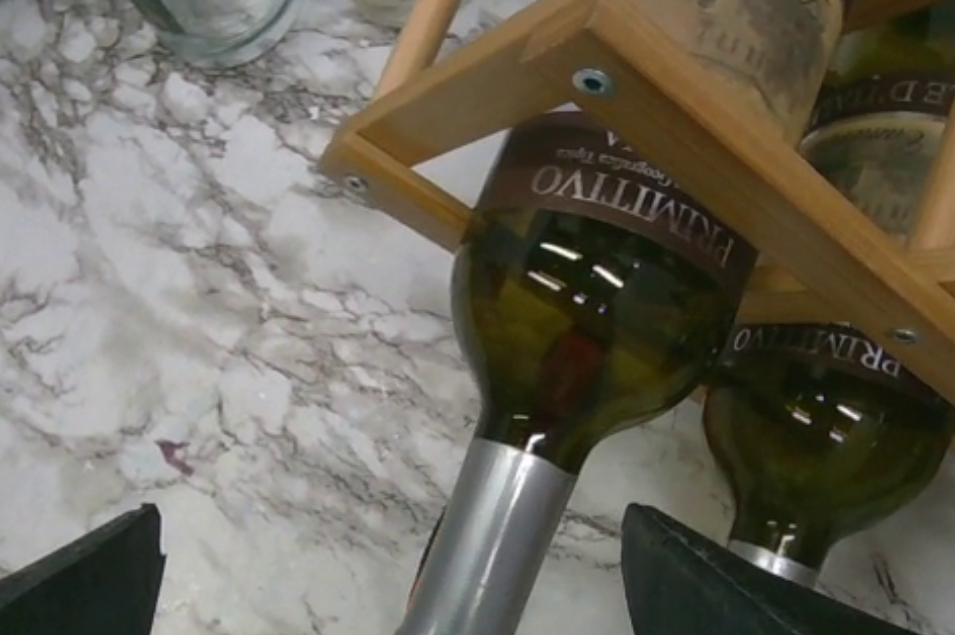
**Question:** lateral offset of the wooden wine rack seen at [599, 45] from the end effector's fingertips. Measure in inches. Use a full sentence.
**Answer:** The sideways correction needed to align the end effector with the wooden wine rack is 1.4 in to the right.

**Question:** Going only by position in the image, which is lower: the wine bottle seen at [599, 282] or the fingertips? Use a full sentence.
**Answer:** In the image, the fingertips appear lower than the wine bottle seen at [599, 282].

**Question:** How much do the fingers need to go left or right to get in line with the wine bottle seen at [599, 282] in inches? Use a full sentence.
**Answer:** The arm's lateral step to align the jaws with the wine bottle seen at [599, 282] is 1.9 in to the right.

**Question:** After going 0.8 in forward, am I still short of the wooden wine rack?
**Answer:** Yes

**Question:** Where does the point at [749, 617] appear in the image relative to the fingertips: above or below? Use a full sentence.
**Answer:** In the image, the point at [749, 617] is below the fingertips.

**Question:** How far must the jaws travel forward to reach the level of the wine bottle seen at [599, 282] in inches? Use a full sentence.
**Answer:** Projected onto the approach axis, the distance from the fingertips to the wine bottle seen at [599, 282] comes to 2.4 in.

